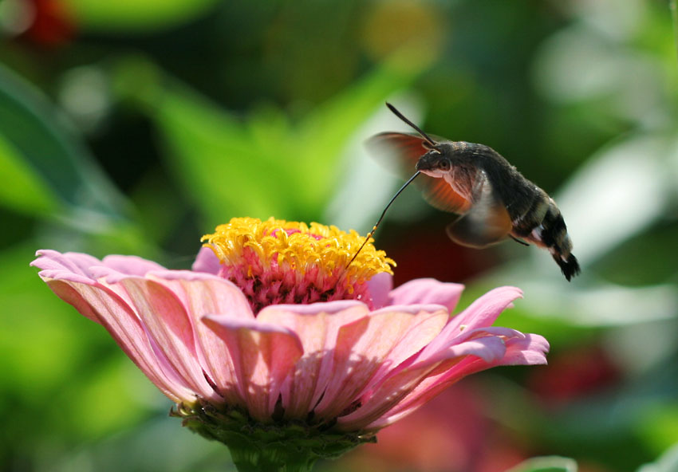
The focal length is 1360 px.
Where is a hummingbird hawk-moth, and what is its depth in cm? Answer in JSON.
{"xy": [479, 194], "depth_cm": 18.4}
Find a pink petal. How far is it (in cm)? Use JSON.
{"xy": [462, 369], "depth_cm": 16.9}
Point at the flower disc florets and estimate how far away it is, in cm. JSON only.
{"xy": [294, 261], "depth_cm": 18.3}
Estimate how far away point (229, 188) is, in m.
0.275
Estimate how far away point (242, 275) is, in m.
0.185
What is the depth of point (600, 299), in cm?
27.4
